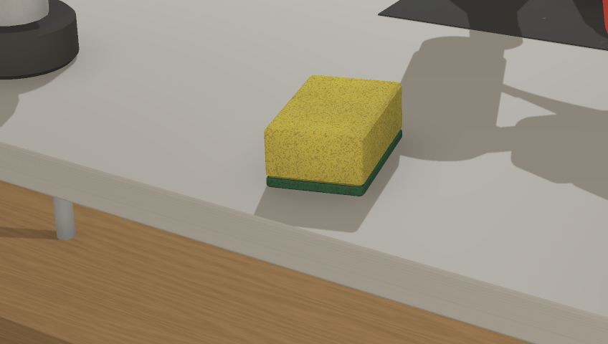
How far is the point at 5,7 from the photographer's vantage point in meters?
1.189

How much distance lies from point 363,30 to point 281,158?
287 millimetres

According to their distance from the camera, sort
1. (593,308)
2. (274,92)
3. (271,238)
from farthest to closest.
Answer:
(274,92) > (271,238) > (593,308)

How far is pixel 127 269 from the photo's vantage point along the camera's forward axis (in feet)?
7.961

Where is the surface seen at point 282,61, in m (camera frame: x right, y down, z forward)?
(-0.015, -0.079, 1.210)

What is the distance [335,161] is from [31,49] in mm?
298

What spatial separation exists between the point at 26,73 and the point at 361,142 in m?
0.316

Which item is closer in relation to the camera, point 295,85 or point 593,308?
point 593,308

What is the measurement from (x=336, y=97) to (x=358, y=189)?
0.073m

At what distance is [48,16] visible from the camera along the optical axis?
1.212 m

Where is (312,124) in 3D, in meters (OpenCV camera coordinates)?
(0.005, -0.029, 1.003)

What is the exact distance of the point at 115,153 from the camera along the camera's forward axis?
3.508 feet

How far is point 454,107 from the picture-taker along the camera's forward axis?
3.674ft

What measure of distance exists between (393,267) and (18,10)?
0.403 m

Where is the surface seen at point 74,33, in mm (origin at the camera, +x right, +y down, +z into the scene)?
(-167, -101, 1217)

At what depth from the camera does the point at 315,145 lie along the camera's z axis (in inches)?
39.05

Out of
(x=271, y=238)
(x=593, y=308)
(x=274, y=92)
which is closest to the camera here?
(x=593, y=308)

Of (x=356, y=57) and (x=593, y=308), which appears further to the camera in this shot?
(x=356, y=57)

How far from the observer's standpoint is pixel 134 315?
2.300 m

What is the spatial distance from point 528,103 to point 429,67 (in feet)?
0.316

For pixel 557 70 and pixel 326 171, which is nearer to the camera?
pixel 326 171

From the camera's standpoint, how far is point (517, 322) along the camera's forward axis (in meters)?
0.890

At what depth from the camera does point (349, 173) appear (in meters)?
0.992
